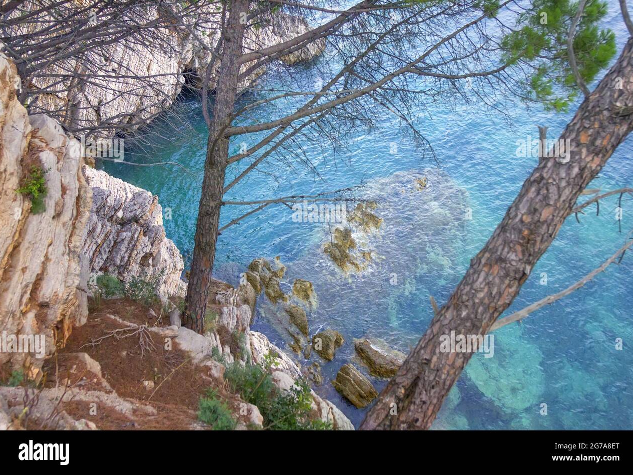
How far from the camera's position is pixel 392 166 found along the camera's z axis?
71.8 ft

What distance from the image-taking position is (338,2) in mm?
8686

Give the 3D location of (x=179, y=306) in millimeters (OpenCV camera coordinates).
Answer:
(-2842, 1430, 9493)

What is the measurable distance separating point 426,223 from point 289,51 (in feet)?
41.1

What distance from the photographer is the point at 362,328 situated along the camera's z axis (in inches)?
622

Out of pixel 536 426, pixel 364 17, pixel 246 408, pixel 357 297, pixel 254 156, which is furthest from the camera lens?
pixel 254 156

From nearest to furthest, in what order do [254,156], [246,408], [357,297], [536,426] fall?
[246,408]
[536,426]
[357,297]
[254,156]

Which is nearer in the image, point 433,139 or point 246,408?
point 246,408

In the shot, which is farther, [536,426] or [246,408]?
[536,426]

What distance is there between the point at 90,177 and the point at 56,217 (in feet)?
32.8

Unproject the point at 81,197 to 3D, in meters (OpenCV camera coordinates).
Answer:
(-3.52, -0.60, 6.85)

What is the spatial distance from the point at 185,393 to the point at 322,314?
33.7 ft

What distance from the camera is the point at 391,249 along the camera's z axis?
18.3 m

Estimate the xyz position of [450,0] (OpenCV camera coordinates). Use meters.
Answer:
(2.16, -3.81, 7.33)

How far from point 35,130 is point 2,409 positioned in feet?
13.1

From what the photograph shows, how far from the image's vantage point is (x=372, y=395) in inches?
524

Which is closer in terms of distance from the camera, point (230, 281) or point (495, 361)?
point (495, 361)

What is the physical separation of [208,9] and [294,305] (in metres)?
10.0

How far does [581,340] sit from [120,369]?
1401cm

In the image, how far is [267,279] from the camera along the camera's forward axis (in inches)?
687

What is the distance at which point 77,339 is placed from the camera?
6754mm

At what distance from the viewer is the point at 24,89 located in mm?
7833

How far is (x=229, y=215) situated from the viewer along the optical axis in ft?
68.2
